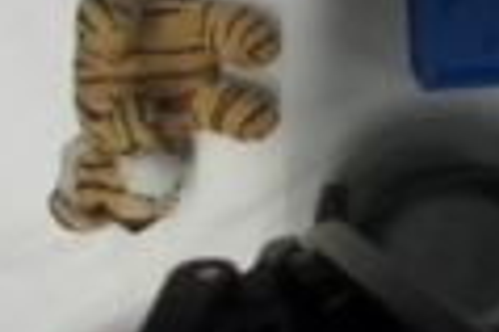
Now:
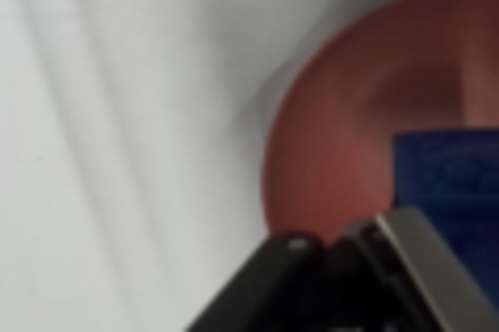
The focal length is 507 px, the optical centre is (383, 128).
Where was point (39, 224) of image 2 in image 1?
out of view
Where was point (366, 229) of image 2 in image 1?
on the gripper
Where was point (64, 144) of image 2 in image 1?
out of view
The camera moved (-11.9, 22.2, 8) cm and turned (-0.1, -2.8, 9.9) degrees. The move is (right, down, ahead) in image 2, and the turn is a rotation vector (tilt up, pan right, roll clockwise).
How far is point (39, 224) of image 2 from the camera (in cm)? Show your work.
In image 1: out of view, so can't triangulate
Depth ≈ 28.1 cm
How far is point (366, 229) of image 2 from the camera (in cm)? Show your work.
In image 1: it moves with the camera, so can't triangulate
Depth ≈ 11.0 cm
